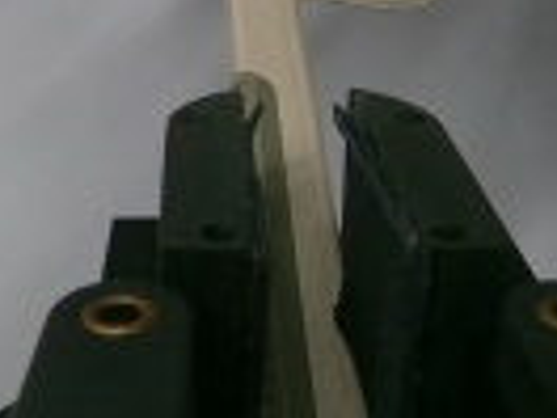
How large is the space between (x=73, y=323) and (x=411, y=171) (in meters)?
0.04

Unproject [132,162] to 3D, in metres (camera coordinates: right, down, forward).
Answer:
(-0.037, -0.012, 0.231)

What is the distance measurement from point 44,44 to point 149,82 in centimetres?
3.8

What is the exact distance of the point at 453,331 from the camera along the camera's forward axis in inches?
3.12

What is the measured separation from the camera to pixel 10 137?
0.24 metres

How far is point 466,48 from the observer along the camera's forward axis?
0.761 feet

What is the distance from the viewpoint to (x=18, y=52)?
25.7 cm

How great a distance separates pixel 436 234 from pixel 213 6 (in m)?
0.19

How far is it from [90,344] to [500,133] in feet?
0.54

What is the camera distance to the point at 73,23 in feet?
0.85

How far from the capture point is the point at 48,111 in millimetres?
243

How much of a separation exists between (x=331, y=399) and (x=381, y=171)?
0.86 inches

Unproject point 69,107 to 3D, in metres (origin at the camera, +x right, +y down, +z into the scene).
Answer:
(-0.057, -0.028, 0.243)

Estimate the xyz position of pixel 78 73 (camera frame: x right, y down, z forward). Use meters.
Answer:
(-0.056, -0.038, 0.249)

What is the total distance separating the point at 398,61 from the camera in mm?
233

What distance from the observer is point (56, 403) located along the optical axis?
63 mm

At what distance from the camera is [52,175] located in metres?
0.23
